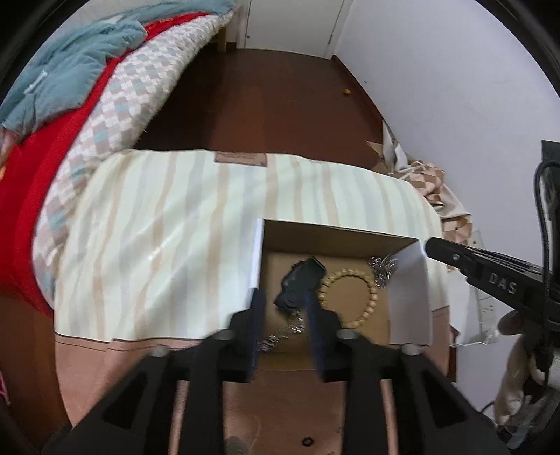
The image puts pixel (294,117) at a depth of 41.1 in.
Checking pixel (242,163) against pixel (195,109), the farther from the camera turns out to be pixel (195,109).
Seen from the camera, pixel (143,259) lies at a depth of 8.2 in.
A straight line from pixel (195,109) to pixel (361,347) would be 49.3 in long.
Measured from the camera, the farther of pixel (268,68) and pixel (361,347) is pixel (268,68).
